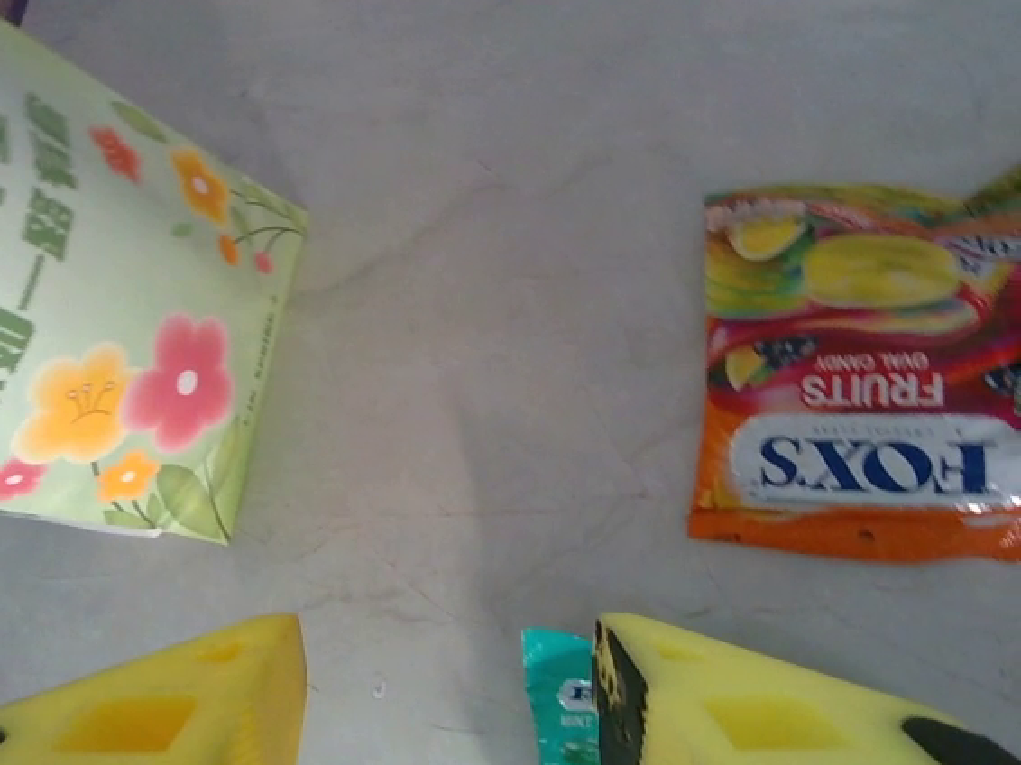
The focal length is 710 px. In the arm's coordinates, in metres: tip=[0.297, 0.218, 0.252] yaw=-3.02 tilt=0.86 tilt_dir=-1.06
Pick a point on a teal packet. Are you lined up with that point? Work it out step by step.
Teal packet: pixel (561, 726)
Going straight down, the gripper lands at: (672, 627)
Offset right in the picture ≈ -0.042 m
Offset up in the picture ≈ -0.036 m
Picture right, in the arm's axes = (cos(yaw), sin(yaw)) = (cos(-3.02), sin(-3.02)) = (-0.993, -0.121)
Picture up, in the arm's axes = (-sin(yaw), cos(yaw)) = (0.121, -0.993)
Move = offset right × picture right + offset up × picture up = -0.042 × (-0.993, -0.121) + (-0.036) × (0.121, -0.993) = (0.037, 0.041) m
Target = tip + move = (0.297, 0.218) + (0.037, 0.041) = (0.334, 0.259) m
Distance to move = √(0.037² + 0.041²) = 0.055 m
Lined up (within 0.02 m)? 0.055 ≥ 0.02, so no
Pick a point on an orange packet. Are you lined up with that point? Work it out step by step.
Orange packet: pixel (850, 401)
Going straight down, the gripper lands at: (672, 627)
Offset right in the picture ≈ 0.077 m
Offset up in the picture ≈ 0.080 m
Picture right, in the arm's axes = (cos(yaw), sin(yaw)) = (cos(-3.02), sin(-3.02)) = (-0.993, -0.121)
Picture up, in the arm's axes = (-sin(yaw), cos(yaw)) = (0.121, -0.993)
Move = offset right × picture right + offset up × picture up = 0.077 × (-0.993, -0.121) + 0.080 × (0.121, -0.993) = (-0.067, -0.089) m
Target = tip + move = (0.297, 0.218) + (-0.067, -0.089) = (0.230, 0.129) m
Distance to move = √((-0.067)² + (-0.089)²) = 0.111 m
Lined up (within 0.02 m)? 0.111 ≥ 0.02, so no
